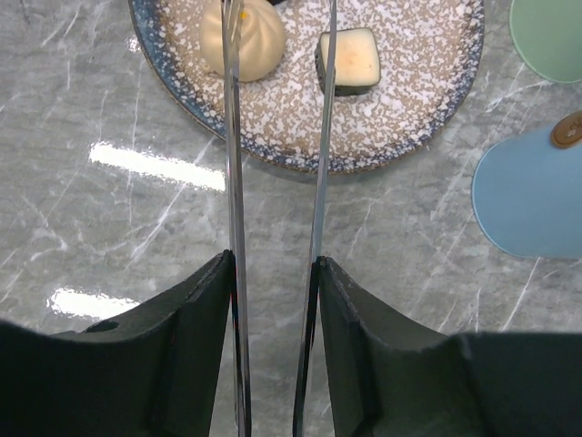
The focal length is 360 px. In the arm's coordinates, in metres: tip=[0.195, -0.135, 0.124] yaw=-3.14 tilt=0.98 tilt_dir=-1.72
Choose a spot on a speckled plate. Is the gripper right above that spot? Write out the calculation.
Speckled plate: at (429, 40)
Spot straight below the gripper: (247, 257)
Offset right in the picture: about 0.144 m
Offset up in the picture: about 0.179 m
Picture right, in the arm's axes = (cos(yaw), sin(yaw)) = (cos(-3.14), sin(-3.14)) = (-1.000, -0.002)
Picture up, in the arm's axes = (-sin(yaw), cos(yaw)) = (0.002, -1.000)
Move = offset right * picture right + offset up * picture up = 0.144 * (-1.000, -0.002) + 0.179 * (0.002, -1.000) = (-0.144, -0.179) m
New position = tip + move = (0.195, -0.135) + (-0.144, -0.179) = (0.051, -0.314) m
Distance to move = sqrt((-0.144)^2 + (-0.179)^2) = 0.230 m
Lined up (within 0.02 m)? 0.230 >= 0.02, so no
